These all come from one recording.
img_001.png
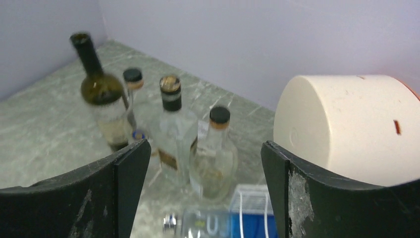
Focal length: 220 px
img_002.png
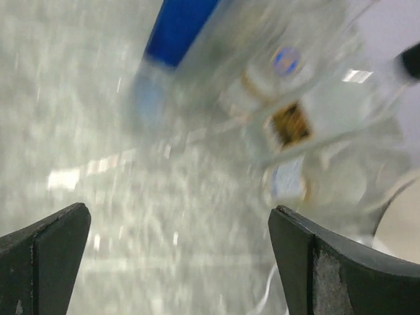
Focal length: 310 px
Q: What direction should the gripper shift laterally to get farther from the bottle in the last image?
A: Left.
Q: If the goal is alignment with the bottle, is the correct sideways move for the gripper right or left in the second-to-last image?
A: Left.
